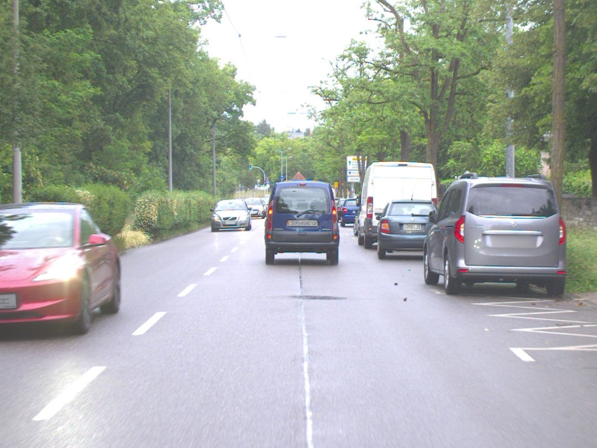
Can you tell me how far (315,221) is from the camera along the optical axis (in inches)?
1226

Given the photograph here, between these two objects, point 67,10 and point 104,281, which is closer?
point 104,281

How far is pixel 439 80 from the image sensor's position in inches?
2160

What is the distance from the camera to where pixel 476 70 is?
57023 mm

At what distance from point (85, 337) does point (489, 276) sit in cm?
821

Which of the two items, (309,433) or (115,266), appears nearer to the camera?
(309,433)

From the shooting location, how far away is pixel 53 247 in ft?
55.6

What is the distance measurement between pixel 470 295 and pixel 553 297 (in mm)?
1263

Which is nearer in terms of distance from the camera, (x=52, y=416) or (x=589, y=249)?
(x=52, y=416)

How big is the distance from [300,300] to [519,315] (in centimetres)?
354

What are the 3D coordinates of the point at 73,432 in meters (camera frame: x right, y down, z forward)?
(-1.41, 1.30, 9.27)

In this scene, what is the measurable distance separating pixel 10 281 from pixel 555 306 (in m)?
8.08

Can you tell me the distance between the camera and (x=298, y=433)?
9361mm

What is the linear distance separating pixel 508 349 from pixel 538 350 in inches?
12.0

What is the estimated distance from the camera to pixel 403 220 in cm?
3505

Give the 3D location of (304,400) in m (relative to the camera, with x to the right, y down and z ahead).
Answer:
(0.04, 1.30, 10.92)

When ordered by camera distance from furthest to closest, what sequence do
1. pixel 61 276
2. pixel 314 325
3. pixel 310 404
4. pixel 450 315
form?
pixel 450 315 > pixel 314 325 > pixel 61 276 > pixel 310 404

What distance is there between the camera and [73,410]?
33.9 ft

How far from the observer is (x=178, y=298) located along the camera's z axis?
21304 mm

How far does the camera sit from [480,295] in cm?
2218

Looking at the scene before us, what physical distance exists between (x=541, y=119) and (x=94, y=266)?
30.7m

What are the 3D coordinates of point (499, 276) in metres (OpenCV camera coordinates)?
(2.99, 0.77, 21.83)

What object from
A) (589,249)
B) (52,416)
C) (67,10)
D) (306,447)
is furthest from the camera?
(67,10)
